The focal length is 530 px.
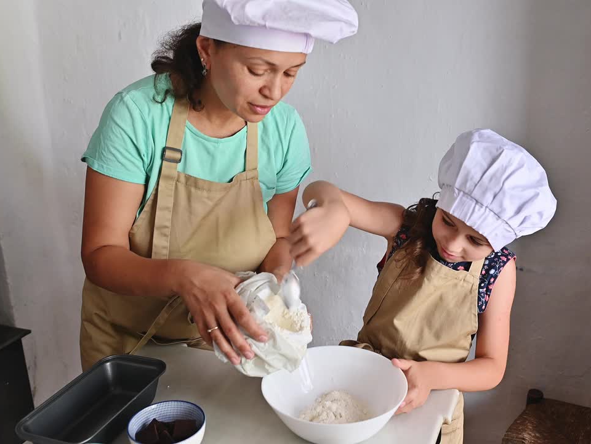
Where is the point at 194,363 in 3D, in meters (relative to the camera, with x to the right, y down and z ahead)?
(-0.25, 0.35, 1.31)

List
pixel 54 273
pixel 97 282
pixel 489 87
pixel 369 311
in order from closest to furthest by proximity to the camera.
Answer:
pixel 97 282
pixel 369 311
pixel 489 87
pixel 54 273

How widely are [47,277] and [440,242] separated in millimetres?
1769

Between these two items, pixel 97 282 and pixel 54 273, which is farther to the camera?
pixel 54 273

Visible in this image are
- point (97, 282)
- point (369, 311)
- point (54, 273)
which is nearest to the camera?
point (97, 282)

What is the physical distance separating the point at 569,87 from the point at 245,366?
1.43m

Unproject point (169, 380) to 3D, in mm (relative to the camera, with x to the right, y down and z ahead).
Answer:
(-296, 373, 1245)

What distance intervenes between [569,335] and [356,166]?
3.42 feet

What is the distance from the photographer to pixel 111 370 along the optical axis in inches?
45.8

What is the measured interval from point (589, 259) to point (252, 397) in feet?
4.43

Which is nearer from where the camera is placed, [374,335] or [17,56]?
[374,335]

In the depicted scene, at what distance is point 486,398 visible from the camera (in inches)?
85.4

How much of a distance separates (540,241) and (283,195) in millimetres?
1010

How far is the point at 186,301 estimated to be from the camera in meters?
1.09

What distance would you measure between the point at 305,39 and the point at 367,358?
745mm

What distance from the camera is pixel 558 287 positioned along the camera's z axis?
191 cm

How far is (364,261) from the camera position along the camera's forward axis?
2.29m

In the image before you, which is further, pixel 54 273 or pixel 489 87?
pixel 54 273

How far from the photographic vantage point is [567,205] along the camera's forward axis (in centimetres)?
183

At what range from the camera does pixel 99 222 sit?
1.26 metres

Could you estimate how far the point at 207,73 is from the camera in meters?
1.36

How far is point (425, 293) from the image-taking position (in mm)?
1398

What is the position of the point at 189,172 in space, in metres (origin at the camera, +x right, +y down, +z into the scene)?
(-0.28, -0.13, 1.37)
